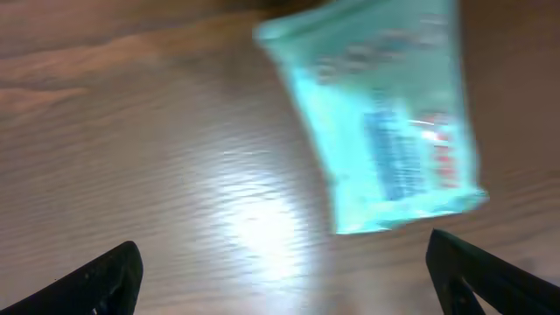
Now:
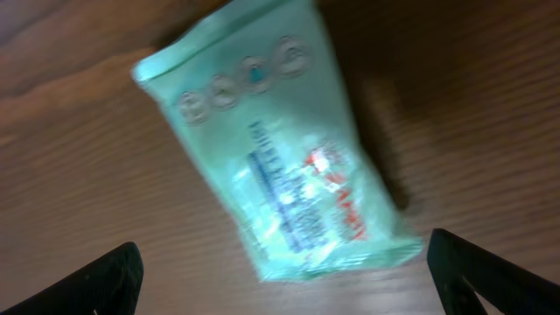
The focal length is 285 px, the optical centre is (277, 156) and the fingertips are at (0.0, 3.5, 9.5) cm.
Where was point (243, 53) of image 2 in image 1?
[385, 24]
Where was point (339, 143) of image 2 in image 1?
[449, 109]
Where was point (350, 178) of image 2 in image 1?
[454, 137]
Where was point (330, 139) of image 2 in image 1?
[444, 105]
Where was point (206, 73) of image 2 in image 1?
[342, 39]
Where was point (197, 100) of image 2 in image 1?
[328, 62]
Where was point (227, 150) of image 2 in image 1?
[344, 109]
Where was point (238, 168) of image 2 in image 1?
[351, 126]
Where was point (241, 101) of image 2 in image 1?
[373, 66]
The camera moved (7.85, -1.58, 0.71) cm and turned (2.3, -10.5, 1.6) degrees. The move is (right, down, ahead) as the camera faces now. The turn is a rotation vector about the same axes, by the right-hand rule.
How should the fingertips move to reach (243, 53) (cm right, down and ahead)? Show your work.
Same point in image 1: (385, 24)
Lens distortion: small
Corrected for the turn = (385, 24) rotated by (-2.3, 10.5, -1.6) degrees = (443, 23)
Shift in x = 443 - 243 = 200 px
Pixels from centre = 443 - 277 = 166 px
Depth = (focal length * move right - pixels from centre * move ahead) / shift = (285 * 7.85 - 166 * 0.71) / 200 = (2237.25 - 117.86) / 200 = 2119.39 / 200 = 10.6 cm
Right of the camera = (x - centre x) * depth / focal length = (243 - 277) * 10.6 / 285 = -1.3 cm
Down from the camera = (y - centre y) * depth / focal length = (53 - 156) * 10.6 / 285 = -3.8 cm
Offset = (right, down, depth) - fingertips = (-1.3, -3.8, 10.6) - (0.0, 3.5, 9.5) = (-1.3, -7.3, 1.1) cm
Is that point where the fingertips would close? no
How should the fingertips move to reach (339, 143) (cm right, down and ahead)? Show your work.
Same point in image 1: (449, 109)
Lens distortion: small
Corrected for the turn = (449, 109) rotated by (-2.3, 10.5, -1.6) degrees = (527, 109)
Shift in x = 527 - 339 = 188 px
Pixels from centre = 527 - 277 = 250 px
Depth = (focal length * move right - pixels from centre * move ahead) / shift = (285 * 7.85 - 250 * 0.71) / 188 = (2237.25 - 177.5) / 188 = 2059.75 / 188 = 11.0 cm
Right of the camera = (x - centre x) * depth / focal length = (339 - 277) * 11.0 / 285 = 2.4 cm
Down from the camera = (y - centre y) * depth / focal length = (143 - 156) * 11.0 / 285 = -0.5 cm
Offset = (right, down, depth) - fingertips = (2.4, -0.5, 11.0) - (0.0, 3.5, 9.5) = (2.4, -4.0, 1.5) cm
Is that point where the fingertips would close? no
